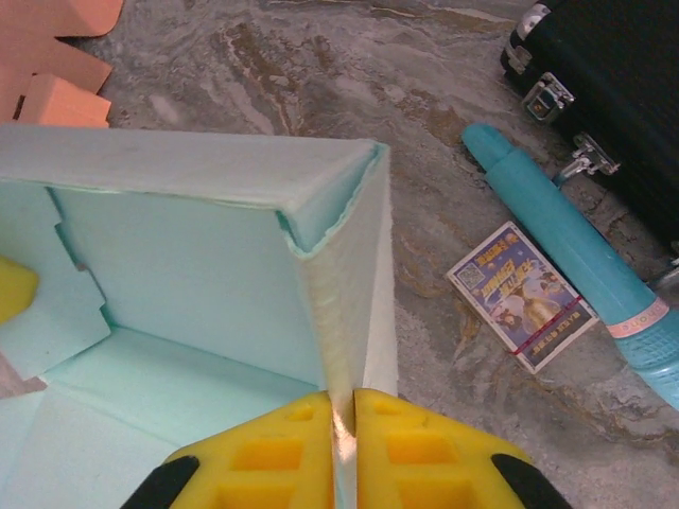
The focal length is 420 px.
(1) if the gripper stays where it is, does the blue tube near 626,304 have to go left to line up with it?
Solution: yes
(2) Is the paper box near 215,288 supposed to come closer to the camera or go farther from the camera to get to the blue tube near 626,304?
Solution: farther
(3) Relative to the gripper, is the paper box near 215,288 on the right?
Solution: no
